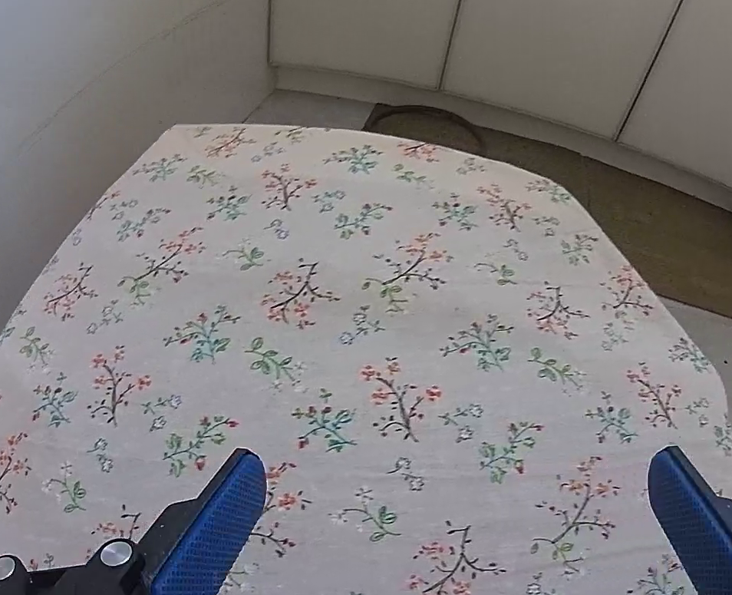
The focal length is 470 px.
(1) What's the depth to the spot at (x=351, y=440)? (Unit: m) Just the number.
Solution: 0.285
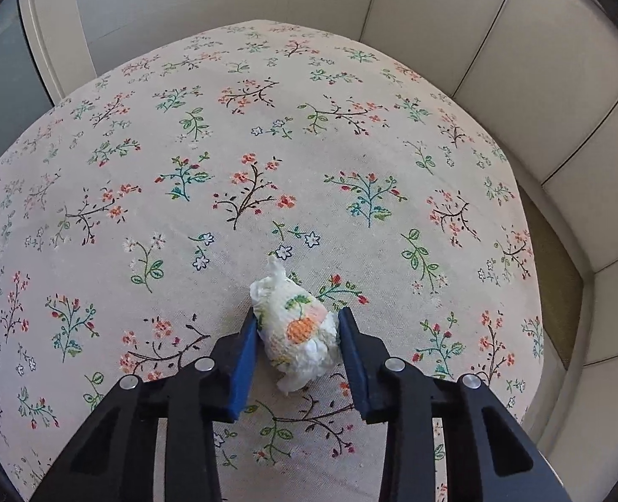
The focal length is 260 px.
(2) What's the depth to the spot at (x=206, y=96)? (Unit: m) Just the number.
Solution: 0.195
